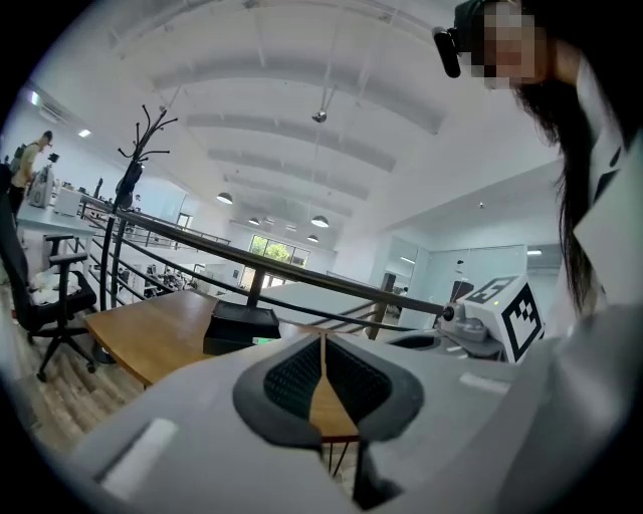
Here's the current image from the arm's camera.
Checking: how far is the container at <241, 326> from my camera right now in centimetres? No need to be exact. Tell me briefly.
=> Estimated at 46cm.
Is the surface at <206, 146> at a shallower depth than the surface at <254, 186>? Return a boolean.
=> true
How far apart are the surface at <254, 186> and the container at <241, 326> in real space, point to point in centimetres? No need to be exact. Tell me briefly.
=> Roughly 549cm.
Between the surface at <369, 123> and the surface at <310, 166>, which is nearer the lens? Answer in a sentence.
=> The surface at <369, 123> is in front.
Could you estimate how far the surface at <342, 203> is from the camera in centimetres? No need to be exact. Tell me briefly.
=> Looks like 477cm.
